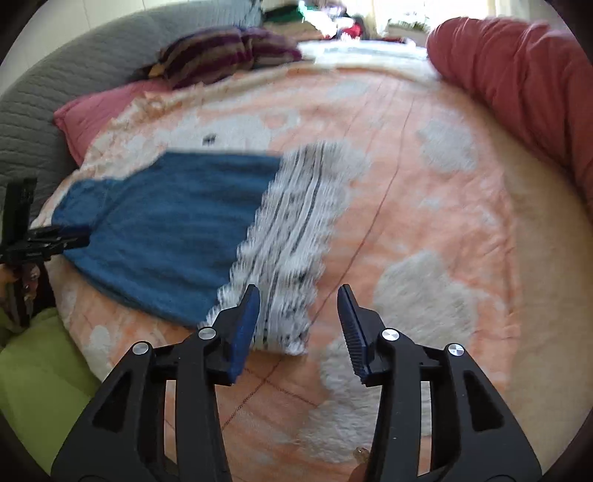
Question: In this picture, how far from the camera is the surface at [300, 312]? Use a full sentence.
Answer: The camera is separated from the surface at [300, 312] by 4.8 in.

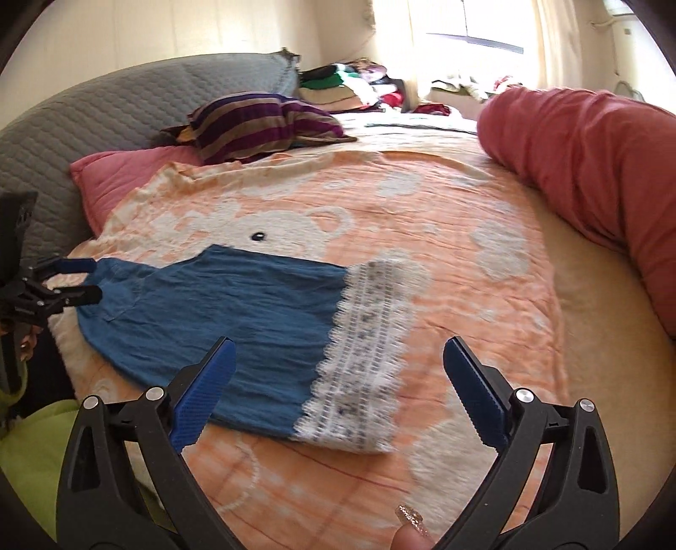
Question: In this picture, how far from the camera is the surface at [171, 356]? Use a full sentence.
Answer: The camera is separated from the surface at [171, 356] by 8.6 in.

